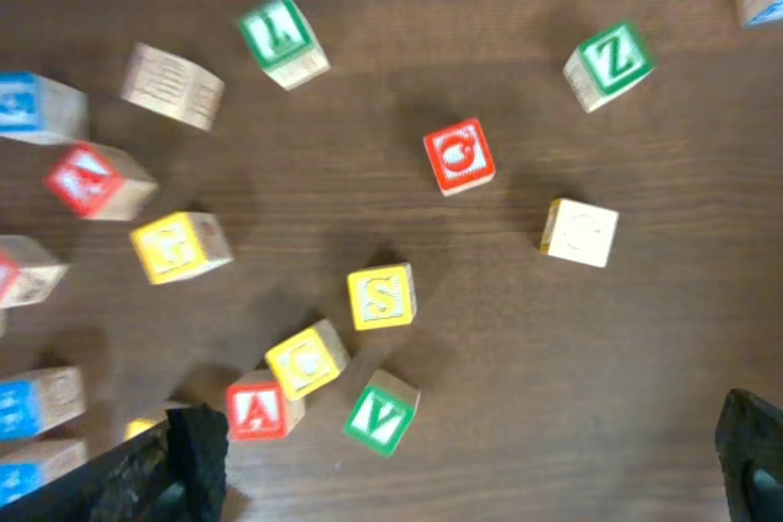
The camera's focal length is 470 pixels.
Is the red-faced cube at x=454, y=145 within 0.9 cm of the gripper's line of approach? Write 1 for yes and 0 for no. 0
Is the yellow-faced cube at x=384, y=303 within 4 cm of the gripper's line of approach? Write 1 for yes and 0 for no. 0
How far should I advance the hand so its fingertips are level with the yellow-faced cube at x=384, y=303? about 14.4 cm
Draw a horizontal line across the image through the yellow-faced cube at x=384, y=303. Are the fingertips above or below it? below
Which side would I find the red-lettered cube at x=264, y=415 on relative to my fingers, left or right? left
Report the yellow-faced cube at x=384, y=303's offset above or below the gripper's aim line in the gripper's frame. down: 5.8 cm
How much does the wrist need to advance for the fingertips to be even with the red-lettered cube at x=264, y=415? about 11.9 cm
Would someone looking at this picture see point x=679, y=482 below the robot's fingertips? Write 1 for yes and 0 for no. 1
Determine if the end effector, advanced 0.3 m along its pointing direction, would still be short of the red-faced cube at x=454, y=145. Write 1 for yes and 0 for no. 0
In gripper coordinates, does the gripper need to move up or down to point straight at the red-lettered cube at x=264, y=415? down
